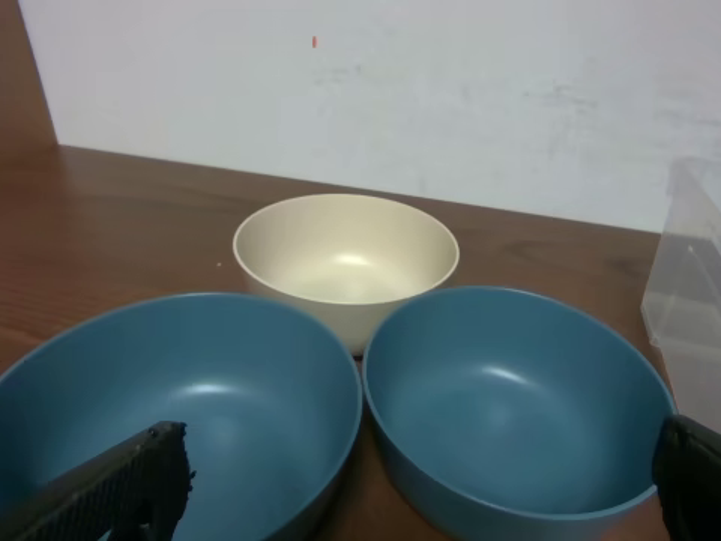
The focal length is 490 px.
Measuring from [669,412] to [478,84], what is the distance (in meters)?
0.405

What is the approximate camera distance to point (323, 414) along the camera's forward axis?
0.281 metres

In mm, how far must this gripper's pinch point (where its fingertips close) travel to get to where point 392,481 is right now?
196

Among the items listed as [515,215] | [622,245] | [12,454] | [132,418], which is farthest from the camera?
[515,215]

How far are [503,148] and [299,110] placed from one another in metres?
0.246

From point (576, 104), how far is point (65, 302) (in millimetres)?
520

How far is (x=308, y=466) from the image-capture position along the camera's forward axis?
278mm

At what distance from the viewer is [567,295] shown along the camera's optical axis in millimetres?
439

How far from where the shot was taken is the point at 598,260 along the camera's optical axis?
498 mm

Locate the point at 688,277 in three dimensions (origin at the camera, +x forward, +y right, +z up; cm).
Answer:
(31.8, 23.0, -0.5)

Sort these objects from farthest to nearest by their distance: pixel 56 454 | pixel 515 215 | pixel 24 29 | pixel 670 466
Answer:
pixel 24 29 → pixel 515 215 → pixel 56 454 → pixel 670 466

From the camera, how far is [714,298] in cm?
26.8

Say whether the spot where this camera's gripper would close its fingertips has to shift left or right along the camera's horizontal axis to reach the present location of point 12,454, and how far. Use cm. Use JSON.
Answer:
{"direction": "left", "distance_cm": 16.6}

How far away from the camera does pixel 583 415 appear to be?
0.298 m

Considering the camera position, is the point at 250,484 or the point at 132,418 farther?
the point at 132,418

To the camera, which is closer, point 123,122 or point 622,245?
point 622,245

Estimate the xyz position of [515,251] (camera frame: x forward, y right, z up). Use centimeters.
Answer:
(50.5, 16.6, 2.0)

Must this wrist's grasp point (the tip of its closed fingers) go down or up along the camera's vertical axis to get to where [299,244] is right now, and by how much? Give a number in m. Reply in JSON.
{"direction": "up", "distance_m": 0.057}

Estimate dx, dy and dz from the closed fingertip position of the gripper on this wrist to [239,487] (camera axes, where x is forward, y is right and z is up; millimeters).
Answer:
(172, -73, -82)

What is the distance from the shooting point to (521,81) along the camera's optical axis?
51.5 centimetres

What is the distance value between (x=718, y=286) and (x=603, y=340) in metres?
0.072

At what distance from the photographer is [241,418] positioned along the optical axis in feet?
1.007

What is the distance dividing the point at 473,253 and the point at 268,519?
1.079ft

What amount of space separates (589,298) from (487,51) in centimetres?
28.1

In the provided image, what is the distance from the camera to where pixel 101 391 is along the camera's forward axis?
28.9 centimetres

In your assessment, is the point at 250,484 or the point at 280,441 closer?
the point at 250,484

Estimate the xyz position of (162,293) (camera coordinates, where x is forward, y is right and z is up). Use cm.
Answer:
(41.6, -15.9, -1.9)
